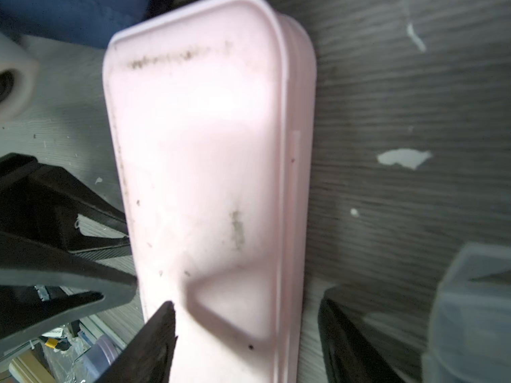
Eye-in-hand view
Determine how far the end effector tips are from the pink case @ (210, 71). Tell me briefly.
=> About 87 millimeters from the pink case @ (210, 71).
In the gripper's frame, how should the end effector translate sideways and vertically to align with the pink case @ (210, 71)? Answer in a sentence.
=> It's 14 millimeters to the left and 85 millimeters up in the gripper's frame.
